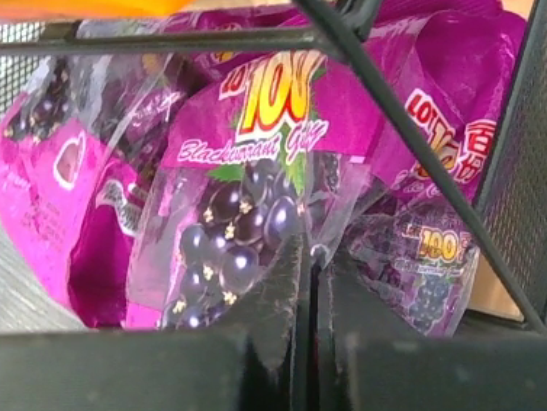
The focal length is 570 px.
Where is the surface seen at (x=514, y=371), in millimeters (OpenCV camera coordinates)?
(14, 10, 32)

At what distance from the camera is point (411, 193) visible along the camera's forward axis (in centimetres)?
15.6

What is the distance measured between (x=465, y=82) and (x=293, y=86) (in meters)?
0.05

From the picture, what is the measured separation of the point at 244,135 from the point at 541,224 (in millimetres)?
101

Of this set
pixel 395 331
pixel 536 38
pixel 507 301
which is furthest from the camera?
pixel 507 301

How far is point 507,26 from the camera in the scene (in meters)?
0.16

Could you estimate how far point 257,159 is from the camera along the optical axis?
6.55 inches

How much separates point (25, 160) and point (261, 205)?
0.16 metres

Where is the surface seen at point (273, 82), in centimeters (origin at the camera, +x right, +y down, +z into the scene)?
(0.0, -3.7, 17.0)

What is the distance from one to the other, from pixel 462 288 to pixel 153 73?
0.480ft

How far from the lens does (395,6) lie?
164 millimetres

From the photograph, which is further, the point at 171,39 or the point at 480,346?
the point at 171,39

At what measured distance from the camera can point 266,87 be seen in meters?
0.17

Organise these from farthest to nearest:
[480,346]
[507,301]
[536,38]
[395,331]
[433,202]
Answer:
[507,301], [433,202], [536,38], [395,331], [480,346]

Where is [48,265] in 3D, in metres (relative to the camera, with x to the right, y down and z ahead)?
(-0.095, 0.025, 0.251)

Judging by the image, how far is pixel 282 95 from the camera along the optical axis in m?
0.17

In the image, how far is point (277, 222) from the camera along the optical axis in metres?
0.16

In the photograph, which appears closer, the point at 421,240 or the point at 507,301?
the point at 421,240

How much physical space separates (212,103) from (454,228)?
0.09 meters

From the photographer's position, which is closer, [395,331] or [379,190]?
[395,331]

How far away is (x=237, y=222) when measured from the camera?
0.17m

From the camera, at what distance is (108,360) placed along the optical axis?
0.04m

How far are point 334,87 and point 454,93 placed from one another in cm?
3.7
